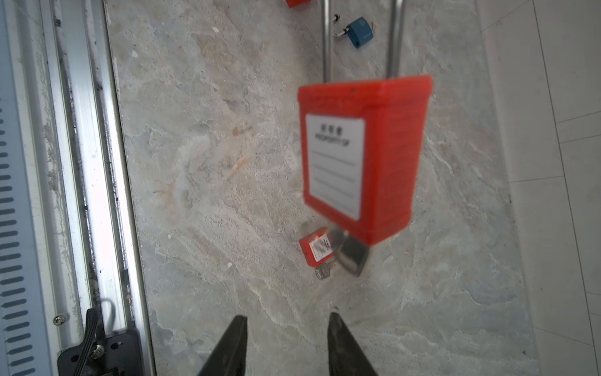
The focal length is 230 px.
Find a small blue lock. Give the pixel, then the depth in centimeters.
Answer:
(359,32), 40.2 centimeters

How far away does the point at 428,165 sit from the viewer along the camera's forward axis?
1.490 ft

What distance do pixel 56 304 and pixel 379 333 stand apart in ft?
1.43

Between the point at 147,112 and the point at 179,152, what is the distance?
60mm

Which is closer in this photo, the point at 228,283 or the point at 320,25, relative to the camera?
the point at 228,283

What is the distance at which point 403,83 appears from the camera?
68 mm

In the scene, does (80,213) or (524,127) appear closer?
(80,213)

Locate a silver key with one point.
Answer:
(351, 255)

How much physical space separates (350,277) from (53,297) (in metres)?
0.37

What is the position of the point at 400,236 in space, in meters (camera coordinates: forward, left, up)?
(0.411, -0.173, -0.082)

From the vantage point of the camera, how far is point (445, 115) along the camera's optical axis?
48.7 centimetres

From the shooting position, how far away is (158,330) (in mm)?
253

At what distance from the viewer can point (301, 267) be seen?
0.33 metres

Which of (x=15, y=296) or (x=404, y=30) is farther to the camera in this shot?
(x=404, y=30)

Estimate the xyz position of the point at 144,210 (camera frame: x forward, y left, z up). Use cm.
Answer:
(26.1, 19.1, -2.6)

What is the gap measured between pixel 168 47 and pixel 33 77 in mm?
145

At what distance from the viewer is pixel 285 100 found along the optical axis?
351mm

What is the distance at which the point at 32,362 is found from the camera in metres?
0.20

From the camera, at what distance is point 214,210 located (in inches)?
11.53
